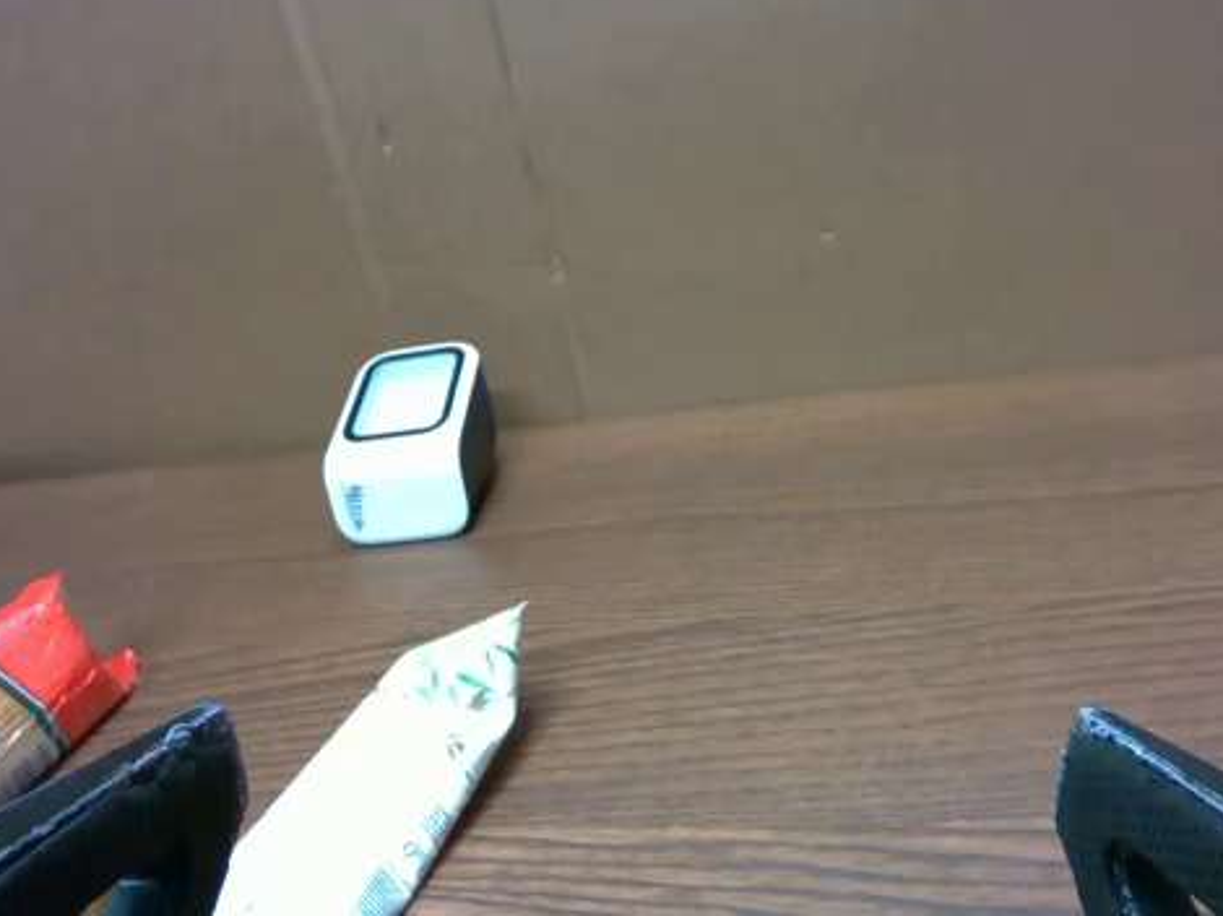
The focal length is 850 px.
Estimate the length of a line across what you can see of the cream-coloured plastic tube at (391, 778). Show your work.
True span: about 5.3 cm
Endpoints: (337, 732), (448, 827)
Span in the image = sqrt((448 - 337)^2 + (827 - 732)^2) = 146 px
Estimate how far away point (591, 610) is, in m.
0.43
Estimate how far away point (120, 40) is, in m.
0.58
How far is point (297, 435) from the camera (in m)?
0.71
